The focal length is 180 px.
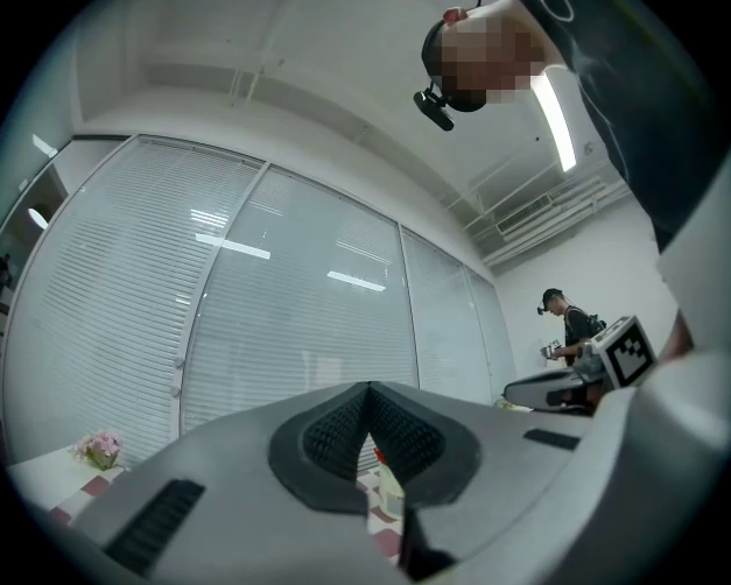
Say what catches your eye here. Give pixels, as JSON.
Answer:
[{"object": "person", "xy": [571, 326]}]

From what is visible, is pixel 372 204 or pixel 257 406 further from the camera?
pixel 372 204

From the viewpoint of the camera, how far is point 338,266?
3.103 feet

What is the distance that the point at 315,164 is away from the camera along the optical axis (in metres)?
1.206

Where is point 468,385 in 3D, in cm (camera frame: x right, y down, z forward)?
(82.9, 74.9, 120.6)

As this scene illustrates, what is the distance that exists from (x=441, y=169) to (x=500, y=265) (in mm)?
2098

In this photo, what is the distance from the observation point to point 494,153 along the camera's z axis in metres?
1.726

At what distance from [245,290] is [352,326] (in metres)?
0.507

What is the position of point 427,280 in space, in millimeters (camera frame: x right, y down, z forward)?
(509, -101, 1401)

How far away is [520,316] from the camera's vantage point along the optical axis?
7.421ft

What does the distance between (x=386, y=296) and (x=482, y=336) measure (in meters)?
1.348

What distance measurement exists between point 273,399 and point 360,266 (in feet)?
2.629

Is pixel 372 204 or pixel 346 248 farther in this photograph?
pixel 372 204

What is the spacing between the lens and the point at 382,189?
1.632 meters

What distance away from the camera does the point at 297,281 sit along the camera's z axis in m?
0.782

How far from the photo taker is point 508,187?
6.944 feet

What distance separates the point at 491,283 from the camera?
2615 millimetres

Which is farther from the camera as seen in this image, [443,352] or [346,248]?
[443,352]
